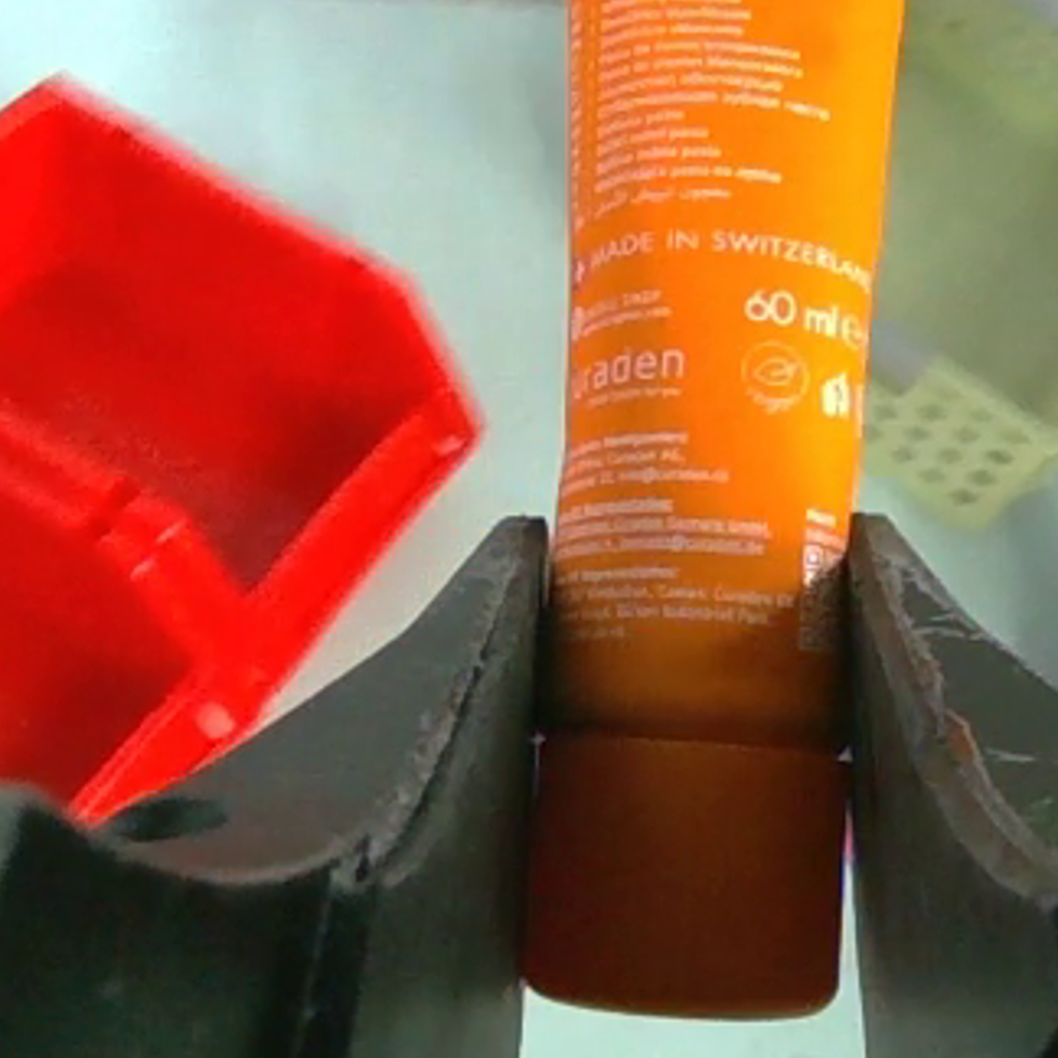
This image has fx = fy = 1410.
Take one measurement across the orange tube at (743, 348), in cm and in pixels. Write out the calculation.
Physical size ≈ 2.8 cm
Opposite edges: (569, 340), (862, 355)
Size in the image = √((862 - 569)² + (355 - 340)²) = 293 px
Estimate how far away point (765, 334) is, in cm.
13.3
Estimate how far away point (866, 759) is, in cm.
12.0
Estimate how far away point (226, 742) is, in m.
0.40
